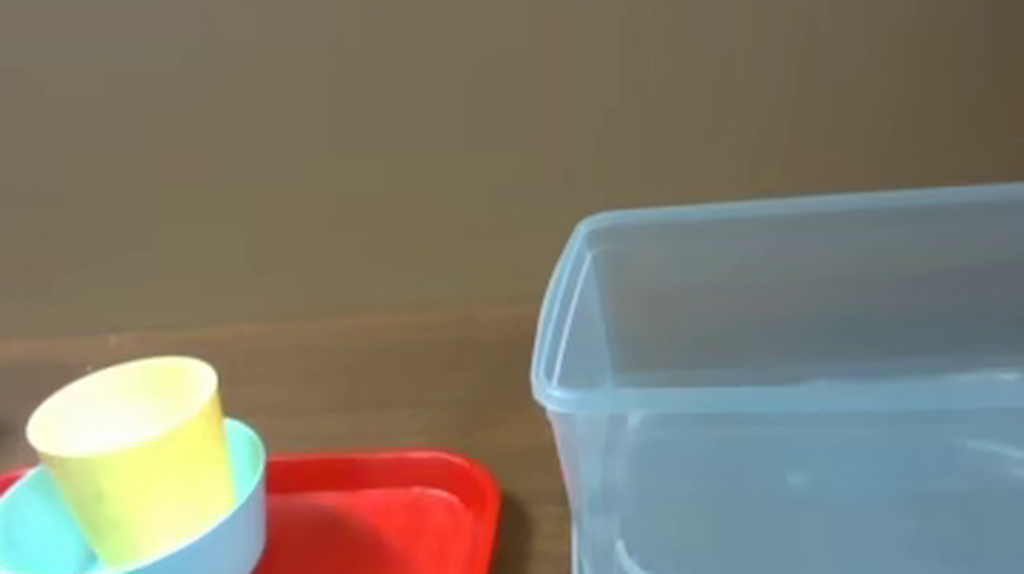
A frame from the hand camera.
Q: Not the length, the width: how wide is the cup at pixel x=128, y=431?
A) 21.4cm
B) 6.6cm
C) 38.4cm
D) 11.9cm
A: B) 6.6cm
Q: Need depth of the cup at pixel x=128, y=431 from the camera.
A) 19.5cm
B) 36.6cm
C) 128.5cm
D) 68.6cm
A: B) 36.6cm
